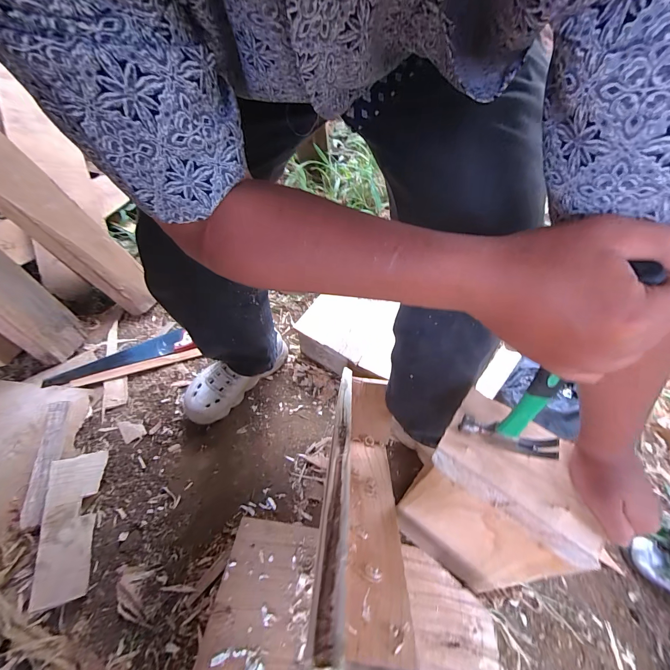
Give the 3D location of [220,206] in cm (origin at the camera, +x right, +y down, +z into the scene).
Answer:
(-8.2, -9.2, 22.5)

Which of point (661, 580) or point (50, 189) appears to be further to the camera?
point (50, 189)

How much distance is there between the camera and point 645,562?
0.63 metres

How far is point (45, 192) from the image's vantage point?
30.56 inches

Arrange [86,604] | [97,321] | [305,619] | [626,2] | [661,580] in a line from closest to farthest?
[626,2] < [305,619] < [86,604] < [661,580] < [97,321]

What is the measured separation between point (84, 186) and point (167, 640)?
1405 mm

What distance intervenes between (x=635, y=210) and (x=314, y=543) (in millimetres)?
512

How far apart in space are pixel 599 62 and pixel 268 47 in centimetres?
17.2

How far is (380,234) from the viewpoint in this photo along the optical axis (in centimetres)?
21.2

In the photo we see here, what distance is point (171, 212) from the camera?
229mm

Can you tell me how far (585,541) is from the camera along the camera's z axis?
323 mm

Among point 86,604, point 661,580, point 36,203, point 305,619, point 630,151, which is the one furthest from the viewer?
point 36,203

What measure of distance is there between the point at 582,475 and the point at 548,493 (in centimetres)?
4.1

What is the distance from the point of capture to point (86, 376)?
0.77m

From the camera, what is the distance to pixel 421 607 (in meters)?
0.42

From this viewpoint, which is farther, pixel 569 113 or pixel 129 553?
pixel 129 553

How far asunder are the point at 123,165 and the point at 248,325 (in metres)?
0.38

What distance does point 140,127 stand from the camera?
0.18 meters

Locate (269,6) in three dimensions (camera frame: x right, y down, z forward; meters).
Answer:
(-0.033, -0.167, 0.160)

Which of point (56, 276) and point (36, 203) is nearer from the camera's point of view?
point (36, 203)

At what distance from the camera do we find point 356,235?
216 mm

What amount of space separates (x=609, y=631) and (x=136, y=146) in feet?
3.17

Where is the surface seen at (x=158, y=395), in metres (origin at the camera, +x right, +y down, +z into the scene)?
(-0.420, 0.144, 0.752)
